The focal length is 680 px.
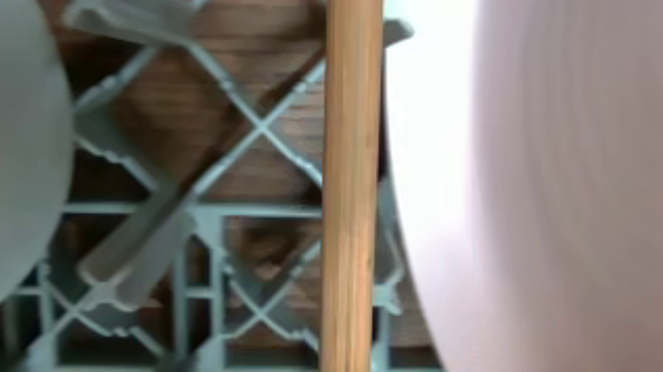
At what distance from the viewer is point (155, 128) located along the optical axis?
211 mm

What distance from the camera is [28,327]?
0.685ft

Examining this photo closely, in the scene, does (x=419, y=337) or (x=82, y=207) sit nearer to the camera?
(x=82, y=207)

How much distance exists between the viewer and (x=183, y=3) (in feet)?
0.60

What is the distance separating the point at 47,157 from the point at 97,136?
0.112 feet

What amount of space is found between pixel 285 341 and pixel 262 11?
0.334 feet

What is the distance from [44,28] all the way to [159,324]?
0.312 ft

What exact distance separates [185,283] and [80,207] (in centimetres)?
3.8

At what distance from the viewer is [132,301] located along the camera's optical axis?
0.13 meters

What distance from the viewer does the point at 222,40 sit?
0.21 meters

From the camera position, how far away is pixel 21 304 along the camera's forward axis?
20.7 cm

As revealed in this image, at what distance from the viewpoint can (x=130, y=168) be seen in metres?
0.20

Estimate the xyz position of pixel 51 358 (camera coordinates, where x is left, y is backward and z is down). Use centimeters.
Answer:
(8.7, -20.7, 5.4)

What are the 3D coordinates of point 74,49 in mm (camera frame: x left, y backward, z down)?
(75, -204, -40)

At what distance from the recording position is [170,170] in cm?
21.2

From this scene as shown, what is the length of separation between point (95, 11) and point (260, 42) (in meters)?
0.09

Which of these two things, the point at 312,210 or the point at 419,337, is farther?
the point at 419,337

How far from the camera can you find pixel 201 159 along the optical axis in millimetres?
212

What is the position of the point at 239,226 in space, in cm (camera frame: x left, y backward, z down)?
(2.8, -21.0, 1.3)

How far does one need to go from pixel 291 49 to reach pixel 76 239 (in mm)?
87
